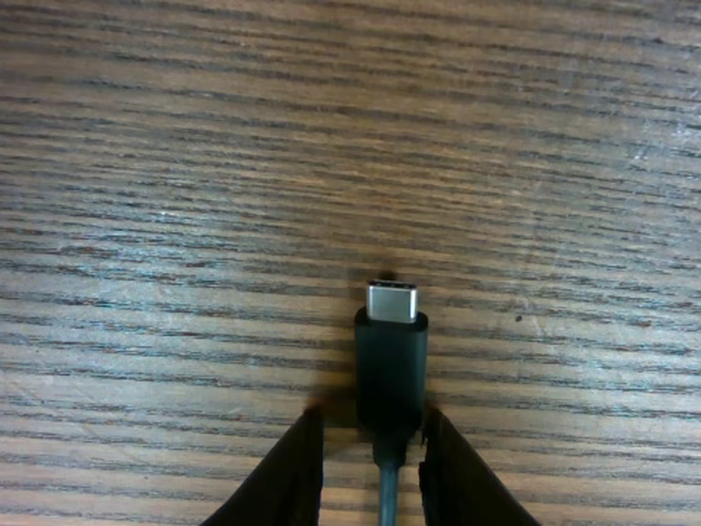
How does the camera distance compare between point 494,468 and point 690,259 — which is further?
point 494,468

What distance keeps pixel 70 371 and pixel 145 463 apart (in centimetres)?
2.6

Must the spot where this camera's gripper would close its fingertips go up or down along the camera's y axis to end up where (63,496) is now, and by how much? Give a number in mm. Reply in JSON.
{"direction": "down", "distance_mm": 17}

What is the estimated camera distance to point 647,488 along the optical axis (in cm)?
9.9

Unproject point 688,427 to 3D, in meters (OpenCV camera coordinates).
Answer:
(0.068, 0.033, 0.091)

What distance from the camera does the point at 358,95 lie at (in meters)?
0.067

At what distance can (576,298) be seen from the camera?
0.259 ft

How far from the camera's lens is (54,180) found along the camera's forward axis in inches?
2.95

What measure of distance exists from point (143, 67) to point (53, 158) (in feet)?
0.068

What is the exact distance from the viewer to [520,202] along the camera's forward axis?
0.072 m

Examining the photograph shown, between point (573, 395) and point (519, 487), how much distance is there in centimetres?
2.7

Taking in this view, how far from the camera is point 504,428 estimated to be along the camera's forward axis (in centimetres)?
9.3

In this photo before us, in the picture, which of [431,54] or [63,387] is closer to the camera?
[431,54]

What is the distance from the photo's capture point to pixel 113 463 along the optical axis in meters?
0.103

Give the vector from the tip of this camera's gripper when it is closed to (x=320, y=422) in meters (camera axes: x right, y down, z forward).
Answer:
(-0.010, -0.005, -0.005)

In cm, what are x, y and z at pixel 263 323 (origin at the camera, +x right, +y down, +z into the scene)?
(-1.5, 1.1, 8.5)

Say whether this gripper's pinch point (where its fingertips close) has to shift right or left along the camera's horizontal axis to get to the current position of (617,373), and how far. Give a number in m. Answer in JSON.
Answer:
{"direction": "right", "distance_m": 0.045}

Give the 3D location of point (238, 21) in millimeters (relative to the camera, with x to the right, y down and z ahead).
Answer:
(-15, -32, 64)

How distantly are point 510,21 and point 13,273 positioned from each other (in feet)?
0.289

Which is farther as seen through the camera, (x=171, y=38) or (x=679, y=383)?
(x=679, y=383)

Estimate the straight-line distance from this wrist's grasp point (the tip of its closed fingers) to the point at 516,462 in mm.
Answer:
31

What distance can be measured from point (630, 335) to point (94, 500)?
0.386 ft

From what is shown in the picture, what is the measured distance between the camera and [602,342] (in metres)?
0.083

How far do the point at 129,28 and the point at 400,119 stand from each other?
39 millimetres

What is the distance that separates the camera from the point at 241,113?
0.226ft
